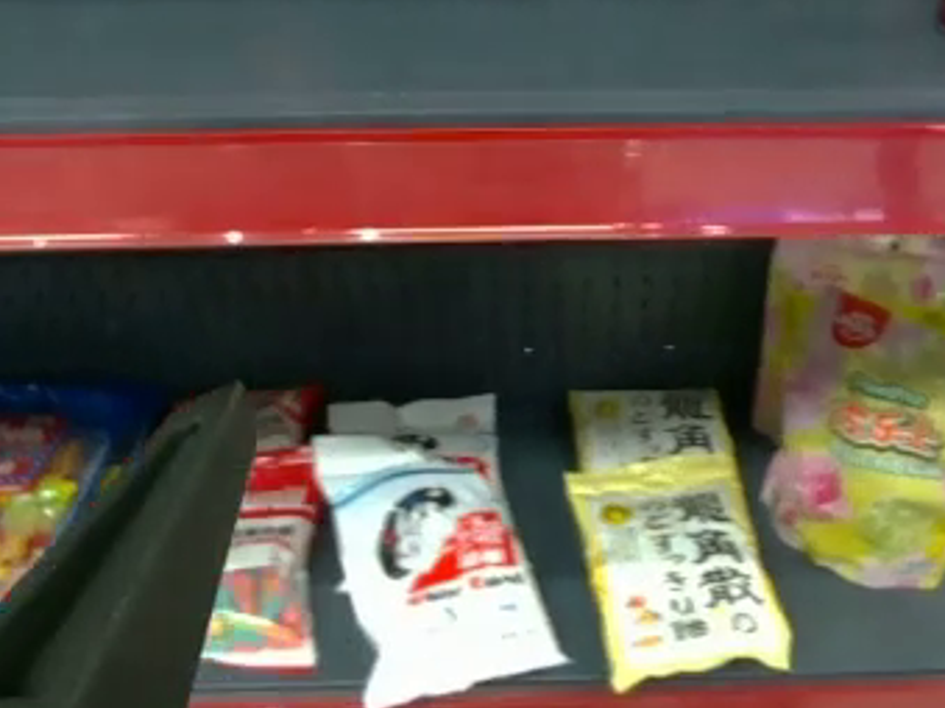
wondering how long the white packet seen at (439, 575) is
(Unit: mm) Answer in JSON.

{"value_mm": 175}

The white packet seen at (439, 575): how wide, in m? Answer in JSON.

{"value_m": 0.121}

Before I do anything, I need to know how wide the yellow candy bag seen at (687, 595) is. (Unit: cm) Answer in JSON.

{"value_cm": 11.9}

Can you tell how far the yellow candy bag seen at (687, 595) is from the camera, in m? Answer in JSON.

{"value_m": 0.623}

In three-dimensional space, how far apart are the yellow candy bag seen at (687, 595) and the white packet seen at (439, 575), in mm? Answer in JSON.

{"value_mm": 168}

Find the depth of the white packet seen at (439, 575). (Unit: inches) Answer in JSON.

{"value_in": 24.1}

